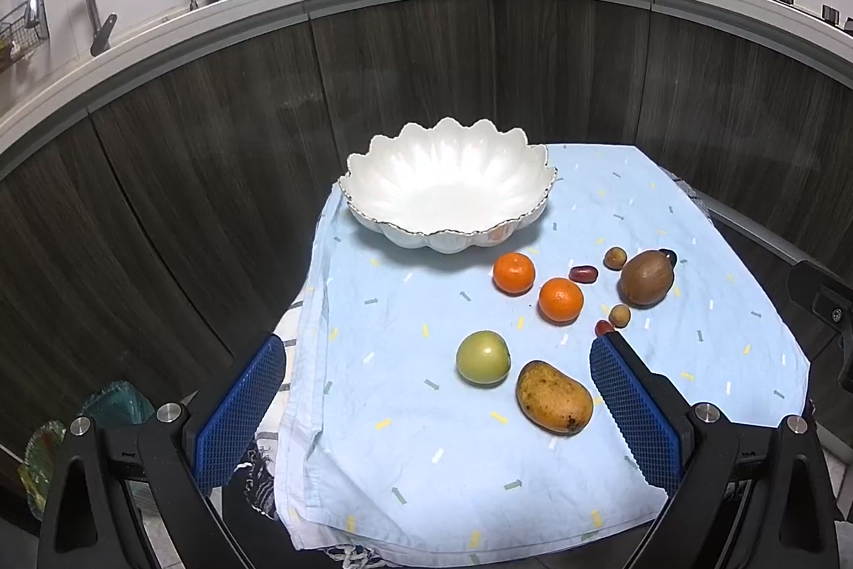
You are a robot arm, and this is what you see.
What's the green fruit's width? No need to be exact.
Answer:
5 centimetres
What distance separates the white scalloped bowl from the camera? No need to be exact.
Answer:
56 centimetres
